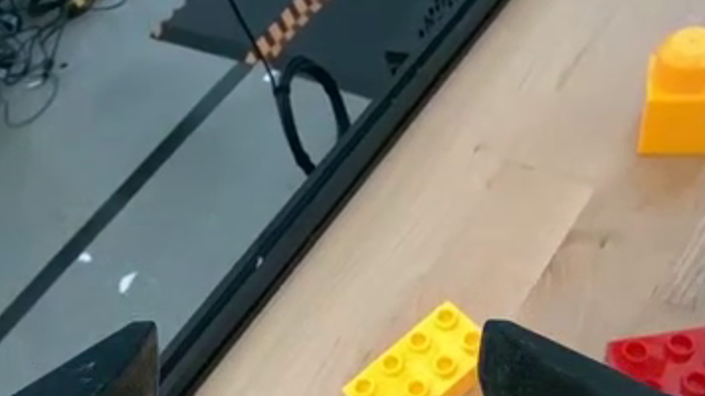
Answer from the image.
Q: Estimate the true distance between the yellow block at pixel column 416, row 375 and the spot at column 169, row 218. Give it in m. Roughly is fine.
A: 1.37 m.
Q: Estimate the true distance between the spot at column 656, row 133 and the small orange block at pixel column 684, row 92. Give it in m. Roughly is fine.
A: 0.03 m.
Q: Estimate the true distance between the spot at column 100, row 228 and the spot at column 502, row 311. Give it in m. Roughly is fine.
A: 1.48 m.
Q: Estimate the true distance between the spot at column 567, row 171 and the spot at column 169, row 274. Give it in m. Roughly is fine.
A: 1.23 m.
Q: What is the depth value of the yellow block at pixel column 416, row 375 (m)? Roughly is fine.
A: 0.28 m.
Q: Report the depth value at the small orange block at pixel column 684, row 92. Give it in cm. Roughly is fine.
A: 32 cm.
